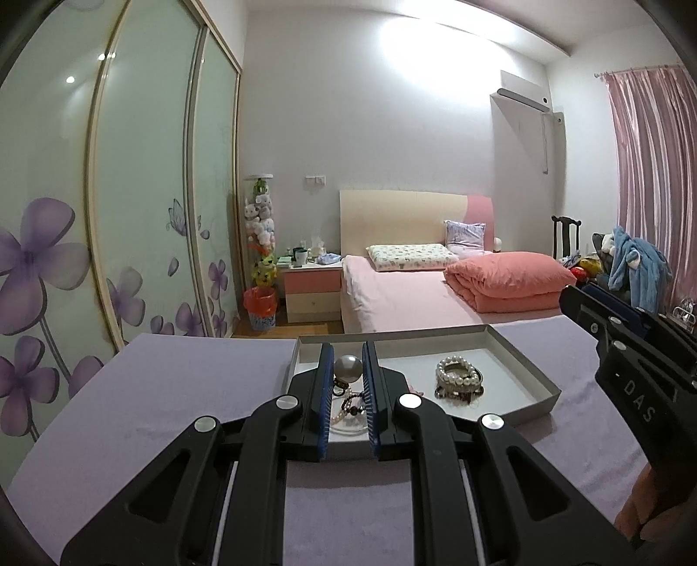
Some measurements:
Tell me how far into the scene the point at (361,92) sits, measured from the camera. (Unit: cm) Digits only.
192.2
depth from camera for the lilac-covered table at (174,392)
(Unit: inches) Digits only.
11.6
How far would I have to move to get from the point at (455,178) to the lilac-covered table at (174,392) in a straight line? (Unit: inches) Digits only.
100.3
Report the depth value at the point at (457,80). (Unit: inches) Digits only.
75.6
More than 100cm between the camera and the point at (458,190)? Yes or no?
Yes
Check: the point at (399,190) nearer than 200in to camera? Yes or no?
Yes
